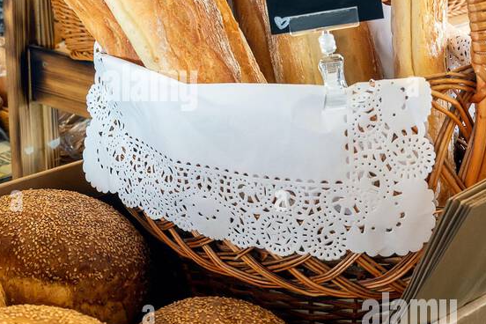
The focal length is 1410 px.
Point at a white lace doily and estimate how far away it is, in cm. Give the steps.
Position in the image: (268, 159)
Edges: (86, 132), (431, 191)
Size in pixels = sqrt((431 - 86)**2 + (191 - 132)**2) = 350 px
Physical size ~ 35.3 cm
Depth = focal length * physical size / size in pixels = 1410 * 35.3 / 350 = 142.2 cm
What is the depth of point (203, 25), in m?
1.50
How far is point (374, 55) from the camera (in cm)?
164.3
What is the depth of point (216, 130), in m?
1.44
